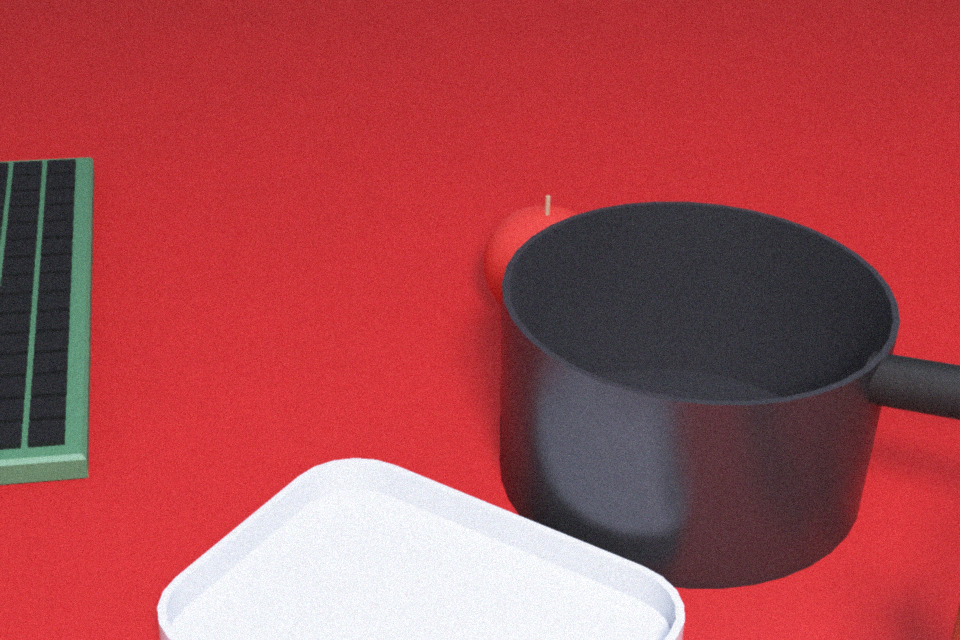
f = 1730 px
- 3D dist the spot at x=163, y=109 to the pot at x=702, y=340 (centimeters): 43.0
- the spot at x=587, y=553 distance to camera (centimeters): 71.6
- viewer distance to the pot at x=702, y=340 (centimeters): 84.8
- nearer of the spot at x=491, y=369 and the spot at x=781, y=209: spot at x=491, y=369
